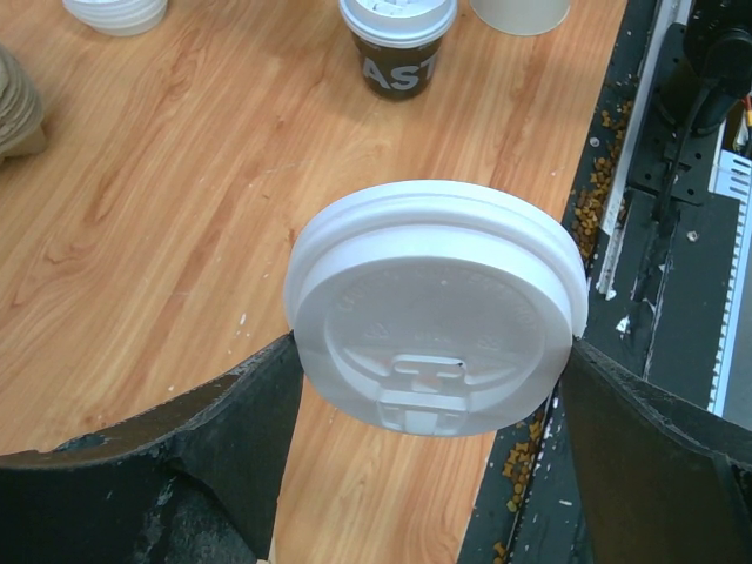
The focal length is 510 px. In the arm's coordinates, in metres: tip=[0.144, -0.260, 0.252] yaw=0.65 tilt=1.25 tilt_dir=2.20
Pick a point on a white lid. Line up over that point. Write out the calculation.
White lid: pixel (437, 284)
Spot straight below the gripper: (433, 346)
Error right in the picture ≈ 0.000 m
Error up in the picture ≈ 0.006 m
Picture right, in the arm's axes = (cos(yaw), sin(yaw)) = (cos(0.65), sin(0.65)) = (0.796, 0.605)
Picture up, in the arm's axes = (-sin(yaw), cos(yaw)) = (-0.605, 0.796)
Move = error right × picture right + error up × picture up = 0.000 × (0.796, 0.605) + 0.006 × (-0.605, 0.796) = (-0.004, 0.005) m
Goal = tip + move = (0.144, -0.260) + (-0.004, 0.005) = (0.140, -0.255) m
Distance to move = √((-0.004)² + 0.005²) = 0.006 m
Already lined up (within 0.02 m)? 0.006 < 0.02, so yes
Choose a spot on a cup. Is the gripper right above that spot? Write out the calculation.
Cup: pixel (398, 28)
Spot straight below the gripper: (433, 346)
Error right in the picture ≈ -0.022 m
Error up in the picture ≈ 0.269 m
Picture right, in the arm's axes = (cos(yaw), sin(yaw)) = (cos(0.65), sin(0.65)) = (0.796, 0.605)
Picture up, in the arm's axes = (-sin(yaw), cos(yaw)) = (-0.605, 0.796)
Move = error right × picture right + error up × picture up = -0.022 × (0.796, 0.605) + 0.269 × (-0.605, 0.796) = (-0.180, 0.201) m
Goal = tip + move = (0.144, -0.260) + (-0.180, 0.201) = (-0.036, -0.059) m
Distance to move = √((-0.180)² + 0.201²) = 0.270 m
Lined up (within 0.02 m)? 0.270 ≥ 0.02, so no
